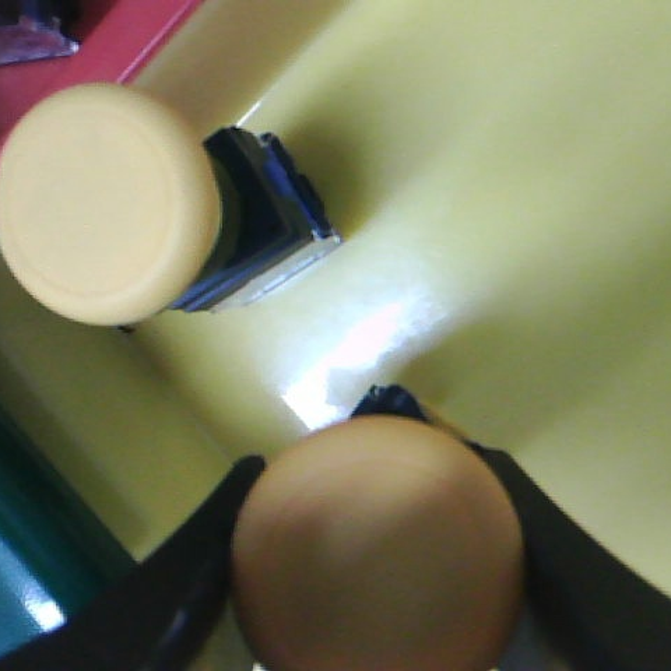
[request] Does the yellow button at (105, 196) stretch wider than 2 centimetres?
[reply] Yes.
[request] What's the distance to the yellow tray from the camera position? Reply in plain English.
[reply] Roughly 17.0 centimetres from the viewpoint.
